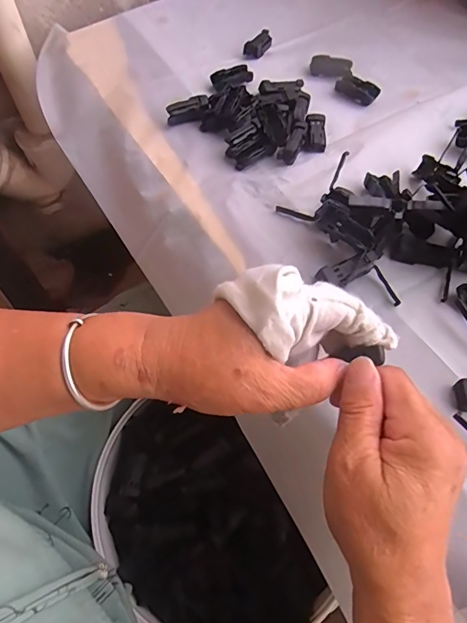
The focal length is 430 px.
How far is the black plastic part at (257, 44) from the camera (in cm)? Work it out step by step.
Edge pixels: (243, 55), (270, 35)
True size ≈ 4.0 cm
Size in pixels = √((270 - 243)² + (55 - 35)²) = 34 px
Distance = focal length × true size / size in pixels = 430 × 4.0 / 34 = 50.6 cm
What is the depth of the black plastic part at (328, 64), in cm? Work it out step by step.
Edge pixels: (309, 65), (351, 68)
True size ≈ 4.9 cm
Size in pixels = √((351 - 309)² + (68 - 65)²) = 42 px
Distance = focal length × true size / size in pixels = 430 × 4.9 / 42 = 50.2 cm
